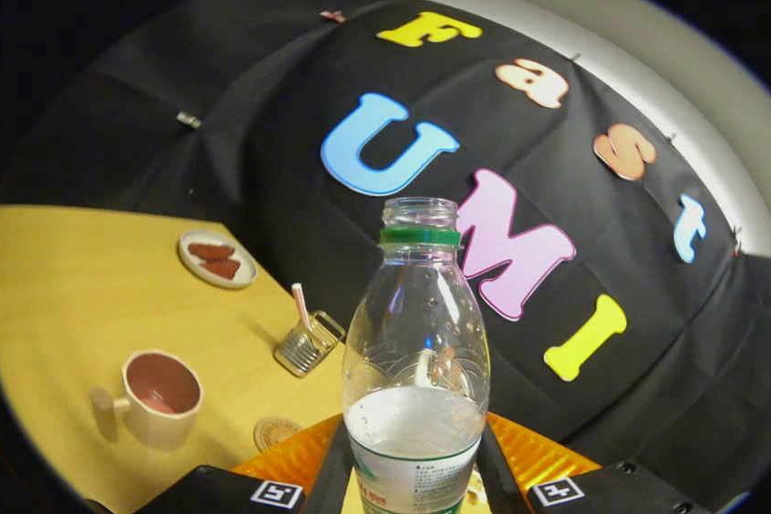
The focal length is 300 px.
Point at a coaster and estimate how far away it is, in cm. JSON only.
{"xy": [274, 428], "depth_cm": 31.4}
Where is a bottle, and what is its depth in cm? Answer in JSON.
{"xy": [414, 393], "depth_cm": 10.0}
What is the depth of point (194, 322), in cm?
39.8
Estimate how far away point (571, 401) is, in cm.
77.1
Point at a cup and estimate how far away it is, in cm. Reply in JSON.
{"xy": [173, 383], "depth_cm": 19.3}
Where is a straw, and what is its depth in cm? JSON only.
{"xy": [297, 289], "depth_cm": 41.3}
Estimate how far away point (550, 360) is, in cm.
75.4
